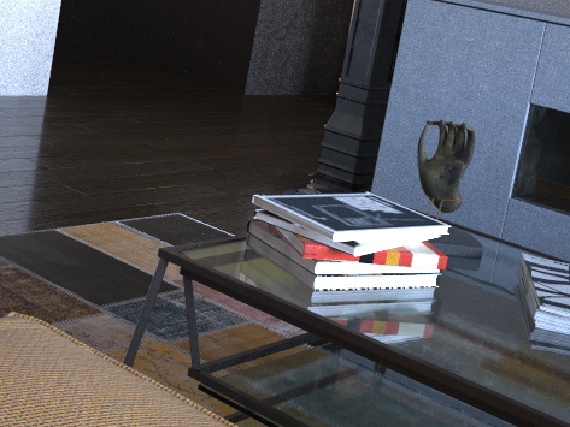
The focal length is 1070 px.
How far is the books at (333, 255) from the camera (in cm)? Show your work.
Endpoints: (273, 238), (448, 259)
True size ≈ 28.4 cm
Apparent size = √((448 - 273)² + (259 - 238)²) = 176 px
Depth = focal length · true size / apparent size = 1070 · 28.4 / 176 = 172.7 cm
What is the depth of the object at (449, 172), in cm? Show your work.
Endpoints: (461, 122), (440, 212)
True size ≈ 18.2 cm
Apparent size = √((461 - 440)² + (212 - 122)²) = 92 px
Depth = focal length · true size / apparent size = 1070 · 18.2 / 92 = 211.7 cm
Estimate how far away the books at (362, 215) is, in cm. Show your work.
Endpoints: (253, 196), (447, 229)
True size ≈ 32.0 cm
Apparent size = √((447 - 253)² + (229 - 196)²) = 197 px
Depth = focal length · true size / apparent size = 1070 · 32.0 / 197 = 173.8 cm
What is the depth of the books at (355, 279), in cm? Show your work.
Endpoints: (249, 245), (435, 283)
True size ≈ 31.2 cm
Apparent size = √((435 - 249)² + (283 - 245)²) = 190 px
Depth = focal length · true size / apparent size = 1070 · 31.2 / 190 = 175.7 cm
